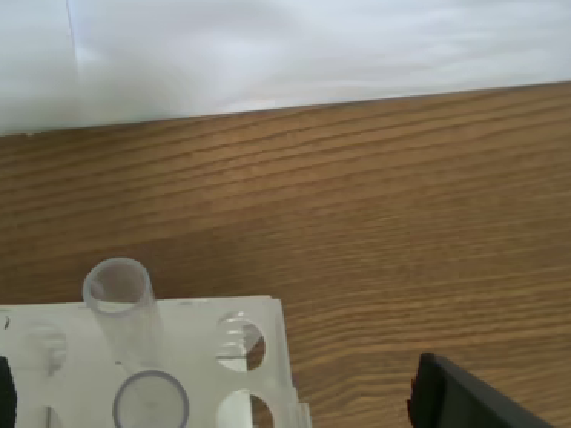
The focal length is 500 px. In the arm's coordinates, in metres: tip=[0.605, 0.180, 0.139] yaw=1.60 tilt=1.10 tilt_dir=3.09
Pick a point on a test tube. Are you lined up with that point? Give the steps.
Test tube: pixel (140, 345)
Going straight down, the gripper lands at: (197, 420)
Gap right in the image ≈ -0.018 m
Gap up in the image ≈ 0.021 m
Image right, in the arm's axes = (cos(yaw), sin(yaw)) = (cos(1.60), sin(1.60)) = (-0.029, 1.000)
Image up, in the arm's axes = (-sin(yaw), cos(yaw)) = (-1.000, -0.029)
Move = gap right × image right + gap up × image up = -0.018 × (-0.029, 1.000) + 0.021 × (-1.000, -0.029) = (-0.020, -0.019) m
Target = tip + move = (0.605, 0.180) + (-0.020, -0.019) = (0.585, 0.161) m
Distance to move = √((-0.020)² + (-0.019)²) = 0.028 m
Lined up (within 0.02 m)? 0.028 ≥ 0.02, so no
